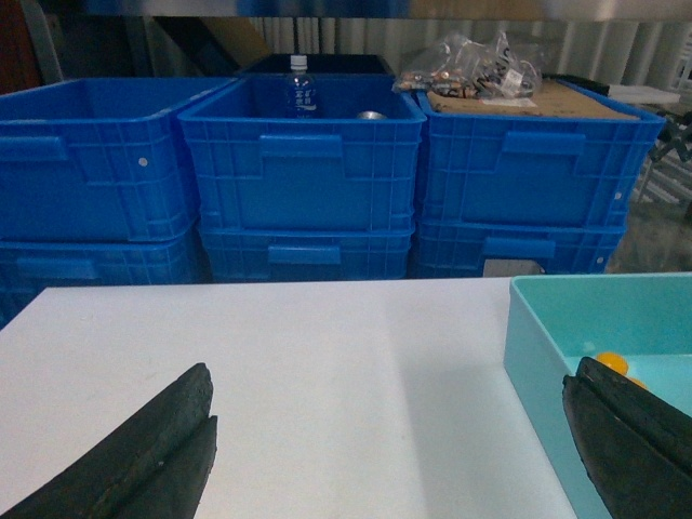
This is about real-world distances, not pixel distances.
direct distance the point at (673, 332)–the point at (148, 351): 21.8in
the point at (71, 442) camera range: 14.7in
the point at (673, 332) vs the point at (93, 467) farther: the point at (673, 332)
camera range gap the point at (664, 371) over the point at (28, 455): 3.2in
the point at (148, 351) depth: 18.7in
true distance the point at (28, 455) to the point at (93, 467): 15.4in
